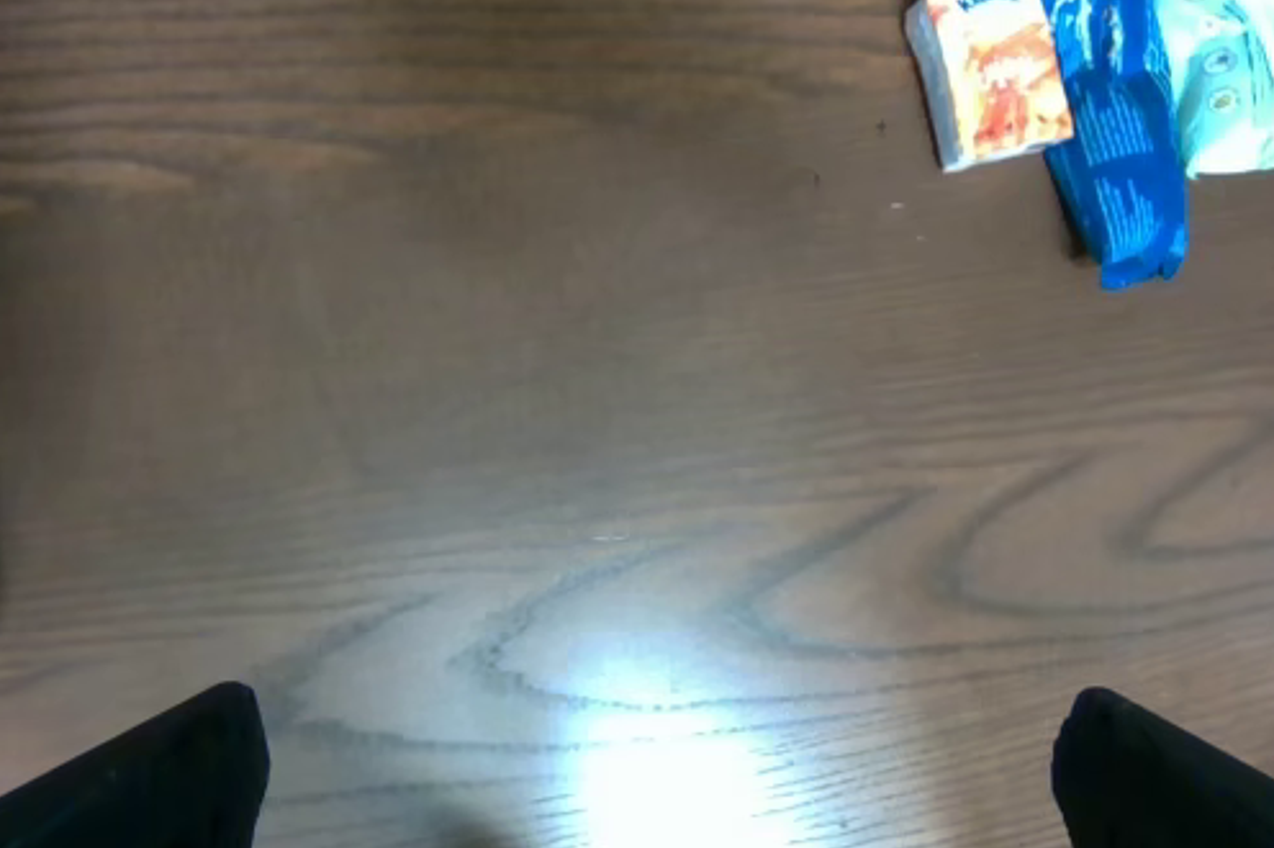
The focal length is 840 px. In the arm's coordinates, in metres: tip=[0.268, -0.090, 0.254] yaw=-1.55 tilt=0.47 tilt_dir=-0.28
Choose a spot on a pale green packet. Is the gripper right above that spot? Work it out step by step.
Pale green packet: pixel (1241, 26)
Where the gripper would land: (559, 509)
Error right in the image ≈ 0.304 m
Error up in the image ≈ 0.219 m
Image right, in the arm's axes = (cos(yaw), sin(yaw)) = (cos(-1.55), sin(-1.55)) = (0.021, -1.000)
Image up, in the arm's axes = (-sin(yaw), cos(yaw)) = (1.000, 0.021)
Move = error right × image right + error up × image up = 0.304 × (0.021, -1.000) + 0.219 × (1.000, 0.021) = (0.225, -0.299) m
New position = tip + move = (0.268, -0.090) + (0.225, -0.299) = (0.493, -0.389) m
Length of the move = √(0.225² + (-0.299)²) = 0.374 m
Lined up (within 0.02 m)? 0.374 ≥ 0.02, so no
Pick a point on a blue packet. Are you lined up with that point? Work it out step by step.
Blue packet: pixel (1116, 168)
Where the gripper would land: (559, 509)
Error right in the image ≈ 0.241 m
Error up in the image ≈ 0.151 m
Image right, in the arm's axes = (cos(yaw), sin(yaw)) = (cos(-1.55), sin(-1.55)) = (0.021, -1.000)
Image up, in the arm's axes = (-sin(yaw), cos(yaw)) = (1.000, 0.021)
Move = error right × image right + error up × image up = 0.241 × (0.021, -1.000) + 0.151 × (1.000, 0.021) = (0.156, -0.238) m
New position = tip + move = (0.268, -0.090) + (0.156, -0.238) = (0.424, -0.328) m
Length of the move = √(0.156² + (-0.238)²) = 0.285 m
Lined up (within 0.02 m)? 0.285 ≥ 0.02, so no
